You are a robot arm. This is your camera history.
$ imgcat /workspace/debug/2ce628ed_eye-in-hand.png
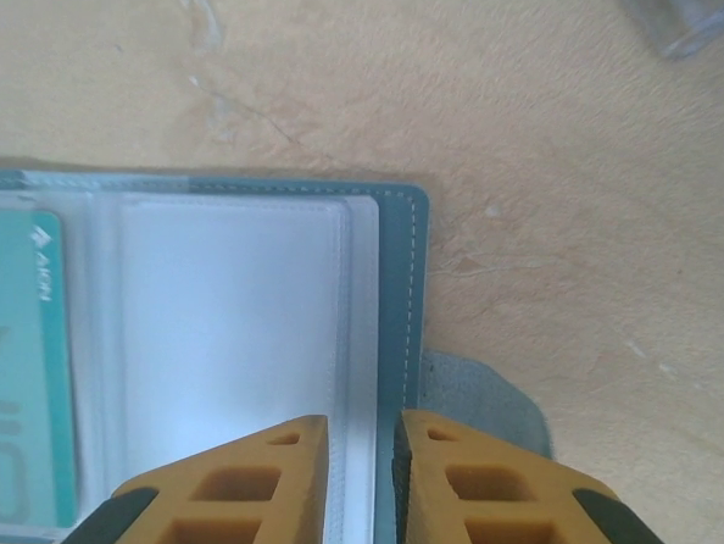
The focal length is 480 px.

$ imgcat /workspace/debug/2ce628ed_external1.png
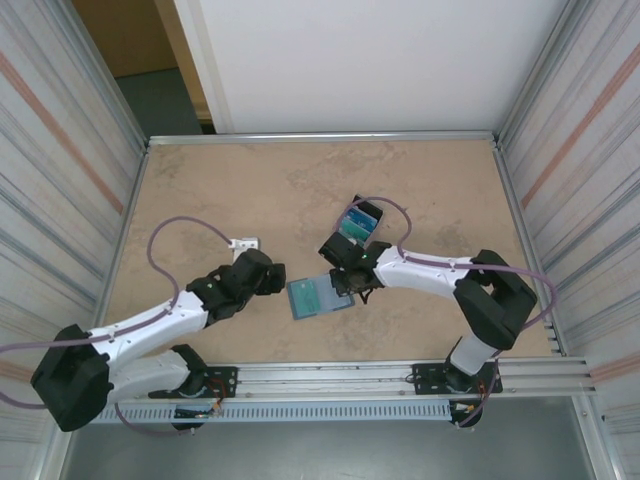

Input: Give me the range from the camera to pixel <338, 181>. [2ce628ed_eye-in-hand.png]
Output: 116mm.
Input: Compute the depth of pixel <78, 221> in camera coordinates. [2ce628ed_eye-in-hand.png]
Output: 123mm.
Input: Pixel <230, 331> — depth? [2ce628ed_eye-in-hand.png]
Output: 121mm.
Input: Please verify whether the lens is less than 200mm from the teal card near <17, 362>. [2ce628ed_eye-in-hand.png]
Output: Yes.
